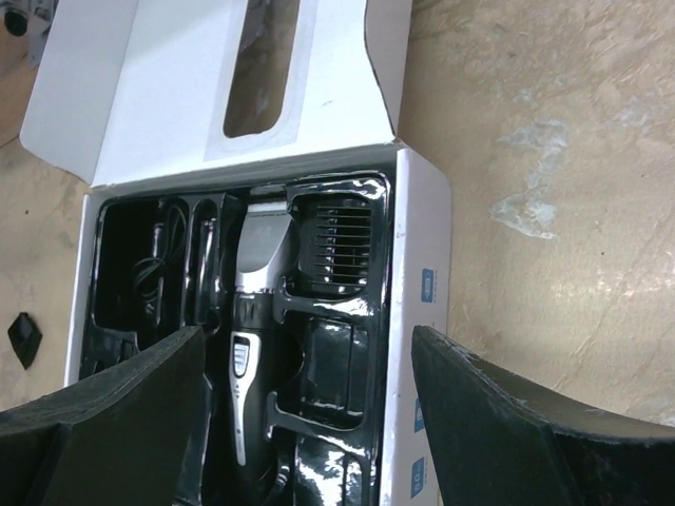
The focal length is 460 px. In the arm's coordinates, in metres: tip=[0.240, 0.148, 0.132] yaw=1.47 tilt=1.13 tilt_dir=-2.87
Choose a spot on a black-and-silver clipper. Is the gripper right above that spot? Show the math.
Black-and-silver clipper: at (267, 248)
Going straight down, the gripper lands at: (391, 342)
Error right in the picture ≈ -0.083 m
Error up in the picture ≈ 0.054 m
Picture right, in the arm's axes = (cos(yaw), sin(yaw)) = (cos(1.47), sin(1.47)) = (0.101, 0.995)
Picture up, in the arm's axes = (-sin(yaw), cos(yaw)) = (-0.995, 0.101)
Move = error right × picture right + error up × picture up = -0.083 × (0.101, 0.995) + 0.054 × (-0.995, 0.101) = (-0.062, -0.077) m
Target = tip + move = (0.240, 0.148) + (-0.062, -0.077) = (0.178, 0.071) m
Length of the move = √((-0.062)² + (-0.077)²) = 0.099 m
Lined up (within 0.02 m)? 0.099 ≥ 0.02, so no
